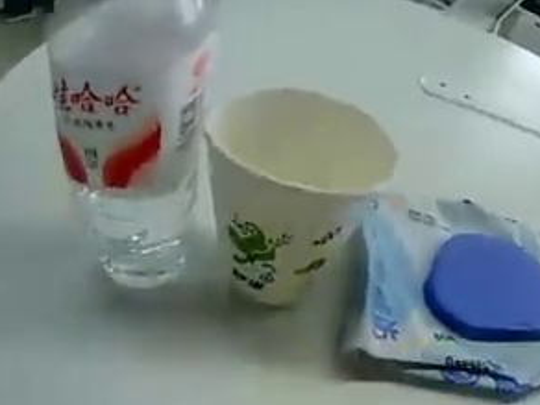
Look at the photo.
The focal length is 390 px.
1. How far is it from the empty paper cup near column 291, row 196 over to the long white strip near column 509, row 117?
a: 16.7 inches b: 10.0 inches
a
2. checking depth order, the empty paper cup near column 291, row 196 or the long white strip near column 509, row 117 nearer the camera?
a: the empty paper cup b: the long white strip
a
3. What is the Euclidean distance between the flat blue pouch near column 500, row 298 and pixel column 137, row 132?
a: 2.6 inches b: 4.5 inches c: 7.8 inches
c
4. Please tell me the depth of the flat blue pouch near column 500, row 298 as seen from the camera.
a: 4.8 inches b: 7.3 inches
b
